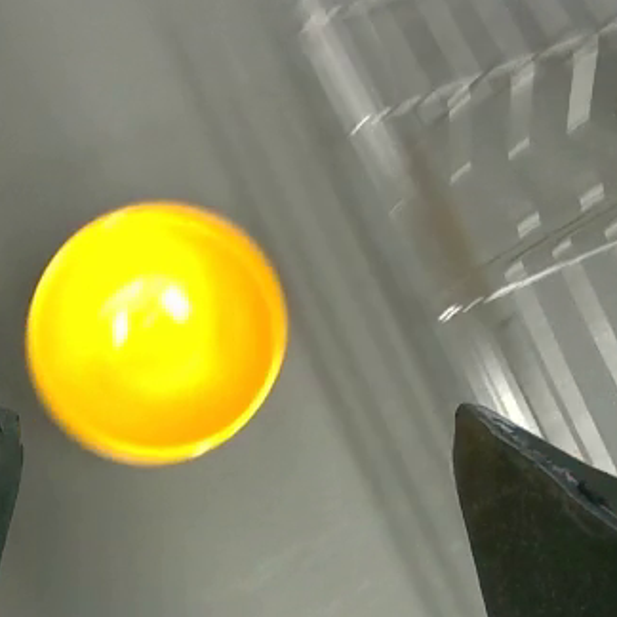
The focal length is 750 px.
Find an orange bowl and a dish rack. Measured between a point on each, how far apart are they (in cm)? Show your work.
Orange bowl: at (157, 313), depth ≈ 36.2 cm
Dish rack: at (614, 259), depth ≈ 39.8 cm
Difference in the image plane ≈ 24.4 cm
Depth difference = 39.8 - 36.2 = 3.6 cm
Total distance = sqrt(difference in the image plane^2 + depth difference^2) = sqrt(24.4^2 + 3.6^2) = 24.7 cm
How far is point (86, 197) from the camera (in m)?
0.394
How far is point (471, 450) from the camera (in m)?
0.138
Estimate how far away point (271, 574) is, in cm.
36.5
